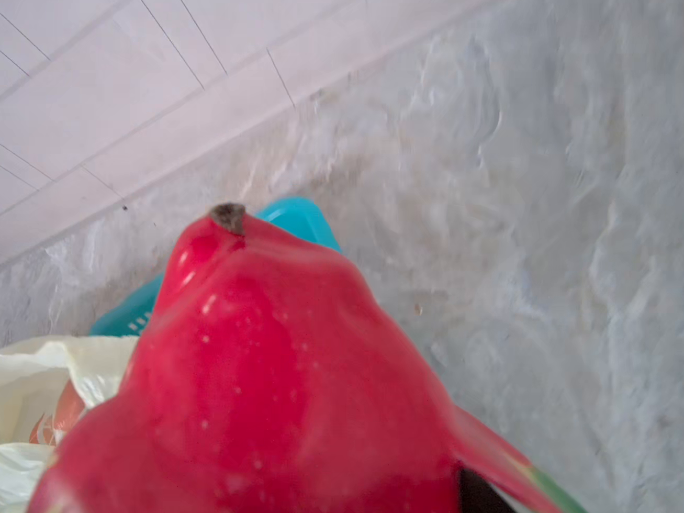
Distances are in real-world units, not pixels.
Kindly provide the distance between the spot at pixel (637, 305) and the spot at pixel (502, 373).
Somewhere around 10.0 cm.
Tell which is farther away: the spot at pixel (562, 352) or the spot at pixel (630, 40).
The spot at pixel (630, 40) is deeper.
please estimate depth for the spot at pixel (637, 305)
Roughly 28.6 cm from the viewpoint.
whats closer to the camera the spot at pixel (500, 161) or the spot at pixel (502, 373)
The spot at pixel (502, 373) is in front.
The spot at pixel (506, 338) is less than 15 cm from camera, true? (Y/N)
N
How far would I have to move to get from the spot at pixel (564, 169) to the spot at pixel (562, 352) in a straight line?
The distance is about 14.6 cm.
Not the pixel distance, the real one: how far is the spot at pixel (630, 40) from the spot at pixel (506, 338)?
My estimate is 28.2 cm.
